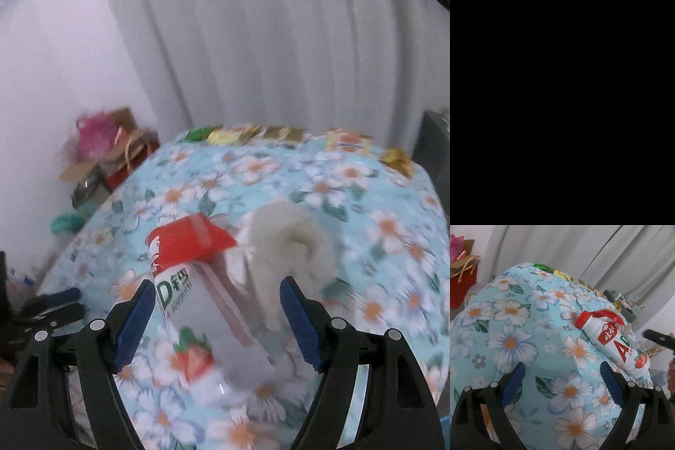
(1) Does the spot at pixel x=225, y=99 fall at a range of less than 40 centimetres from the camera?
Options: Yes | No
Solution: No
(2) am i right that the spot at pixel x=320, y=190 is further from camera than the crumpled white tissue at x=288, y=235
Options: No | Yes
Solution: Yes
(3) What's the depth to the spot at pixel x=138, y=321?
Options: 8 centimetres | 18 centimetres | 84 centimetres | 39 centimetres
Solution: 8 centimetres
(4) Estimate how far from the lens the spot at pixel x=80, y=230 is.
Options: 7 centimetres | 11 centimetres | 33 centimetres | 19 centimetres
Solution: 33 centimetres
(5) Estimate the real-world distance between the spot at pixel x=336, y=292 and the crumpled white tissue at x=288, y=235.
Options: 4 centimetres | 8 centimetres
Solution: 8 centimetres
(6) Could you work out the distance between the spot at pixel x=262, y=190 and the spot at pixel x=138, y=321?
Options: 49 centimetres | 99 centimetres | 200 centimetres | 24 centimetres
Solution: 24 centimetres
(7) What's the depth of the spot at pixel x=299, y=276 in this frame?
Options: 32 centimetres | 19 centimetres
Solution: 19 centimetres
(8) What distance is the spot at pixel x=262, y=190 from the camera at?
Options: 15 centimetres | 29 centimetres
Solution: 29 centimetres
